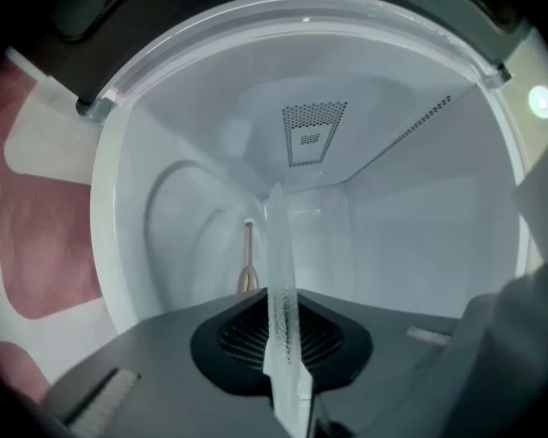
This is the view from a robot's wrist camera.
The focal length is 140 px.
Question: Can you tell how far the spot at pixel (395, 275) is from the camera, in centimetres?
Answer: Its depth is about 14 cm.

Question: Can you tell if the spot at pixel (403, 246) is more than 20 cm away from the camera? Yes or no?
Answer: No

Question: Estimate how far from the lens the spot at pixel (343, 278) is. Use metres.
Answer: I'd estimate 0.25 m.

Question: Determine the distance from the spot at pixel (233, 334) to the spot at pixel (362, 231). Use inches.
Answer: Looks like 9 in.

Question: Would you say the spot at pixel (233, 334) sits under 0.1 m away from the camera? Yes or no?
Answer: Yes

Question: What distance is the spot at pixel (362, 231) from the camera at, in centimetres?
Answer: 22 cm.

